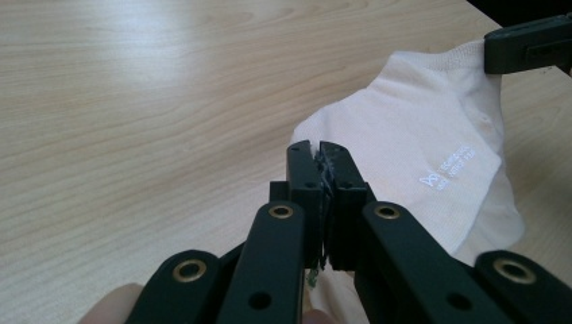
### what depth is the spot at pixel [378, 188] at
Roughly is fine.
It's roughly 0.12 m from the lens.

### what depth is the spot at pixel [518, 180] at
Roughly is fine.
It's roughly 0.24 m from the lens.

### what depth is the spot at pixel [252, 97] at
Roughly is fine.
It's roughly 0.22 m from the lens.

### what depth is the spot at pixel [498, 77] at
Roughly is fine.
It's roughly 0.18 m from the lens.

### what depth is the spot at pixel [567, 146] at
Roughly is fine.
It's roughly 0.29 m from the lens.

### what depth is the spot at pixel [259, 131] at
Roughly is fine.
It's roughly 0.20 m from the lens.

